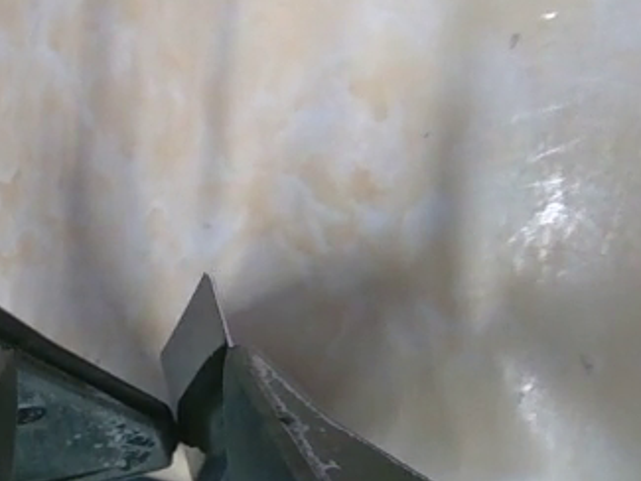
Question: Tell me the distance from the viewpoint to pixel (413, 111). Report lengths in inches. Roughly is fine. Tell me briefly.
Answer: Around 7 inches.

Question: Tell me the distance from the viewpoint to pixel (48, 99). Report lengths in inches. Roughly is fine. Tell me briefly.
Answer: Around 11 inches.

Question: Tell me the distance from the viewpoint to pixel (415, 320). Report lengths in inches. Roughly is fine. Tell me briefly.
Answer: Around 7 inches.

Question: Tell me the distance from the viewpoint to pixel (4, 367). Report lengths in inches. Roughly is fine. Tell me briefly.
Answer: Around 5 inches.

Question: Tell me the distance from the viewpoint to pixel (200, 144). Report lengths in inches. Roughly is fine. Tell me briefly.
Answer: Around 9 inches.

